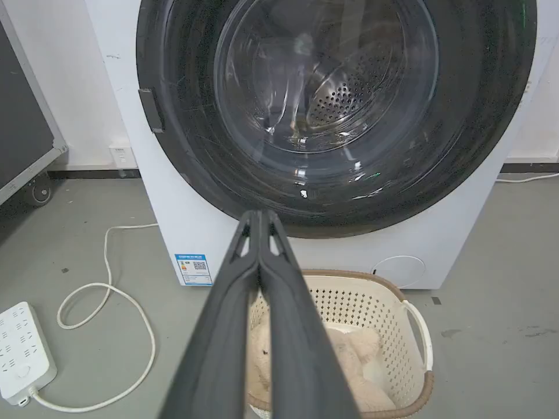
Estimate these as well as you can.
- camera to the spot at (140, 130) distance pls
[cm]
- 43.4 cm.
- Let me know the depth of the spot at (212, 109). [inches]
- 16.5 in.
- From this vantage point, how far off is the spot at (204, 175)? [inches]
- 17.4 in.
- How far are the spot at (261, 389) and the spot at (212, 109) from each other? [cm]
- 44.2 cm.
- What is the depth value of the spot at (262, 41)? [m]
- 0.386 m.
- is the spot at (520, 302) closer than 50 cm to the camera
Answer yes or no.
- No.
